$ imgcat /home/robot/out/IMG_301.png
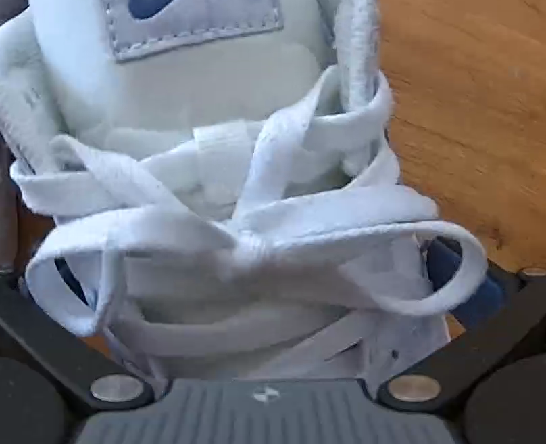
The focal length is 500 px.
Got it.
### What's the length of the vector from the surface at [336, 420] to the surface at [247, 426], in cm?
around 1.1 centimetres

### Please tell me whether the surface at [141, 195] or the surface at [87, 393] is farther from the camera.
the surface at [141, 195]

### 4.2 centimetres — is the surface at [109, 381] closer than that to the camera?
nope

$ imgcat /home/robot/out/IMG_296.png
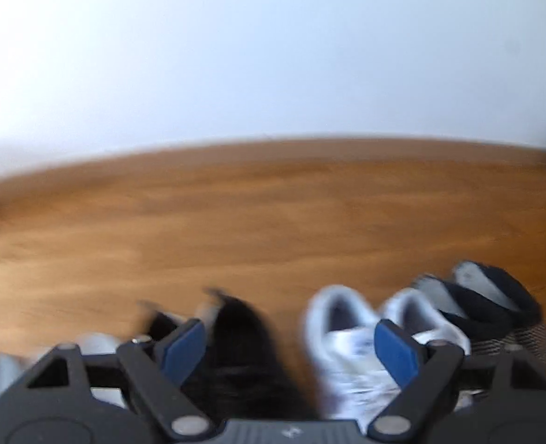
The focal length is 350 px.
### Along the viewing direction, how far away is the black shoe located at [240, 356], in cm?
around 36.9 centimetres

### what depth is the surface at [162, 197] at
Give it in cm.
around 56.0 centimetres

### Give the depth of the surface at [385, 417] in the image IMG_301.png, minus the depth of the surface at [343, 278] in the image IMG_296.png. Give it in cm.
-39.2 centimetres

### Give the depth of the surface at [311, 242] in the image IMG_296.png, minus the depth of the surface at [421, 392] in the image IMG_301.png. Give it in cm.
43.1 centimetres

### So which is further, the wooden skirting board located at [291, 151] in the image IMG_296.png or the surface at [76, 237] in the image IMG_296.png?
the wooden skirting board located at [291, 151] in the image IMG_296.png

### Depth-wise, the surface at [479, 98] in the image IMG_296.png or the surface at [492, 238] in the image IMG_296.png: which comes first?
the surface at [492, 238] in the image IMG_296.png

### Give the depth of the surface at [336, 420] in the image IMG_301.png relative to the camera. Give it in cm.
around 6.2 centimetres

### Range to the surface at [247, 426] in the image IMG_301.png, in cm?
around 6.1 centimetres

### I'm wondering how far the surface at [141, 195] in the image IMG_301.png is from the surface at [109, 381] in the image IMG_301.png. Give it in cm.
around 3.3 centimetres

